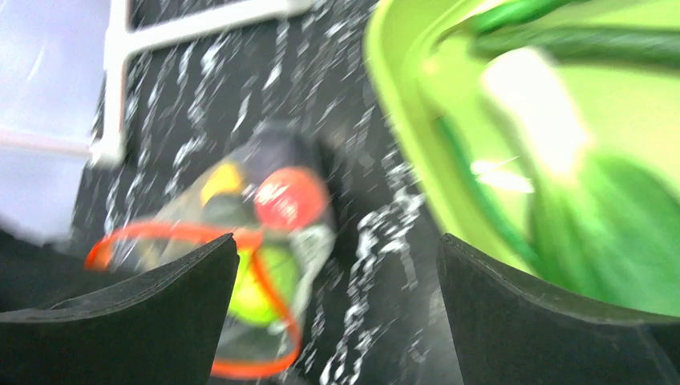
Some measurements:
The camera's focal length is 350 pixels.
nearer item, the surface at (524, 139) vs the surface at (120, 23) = The surface at (524, 139).
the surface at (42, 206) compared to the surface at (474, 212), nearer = The surface at (474, 212).
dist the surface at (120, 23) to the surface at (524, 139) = 64.0 cm.
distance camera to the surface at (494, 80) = 28.9 cm.
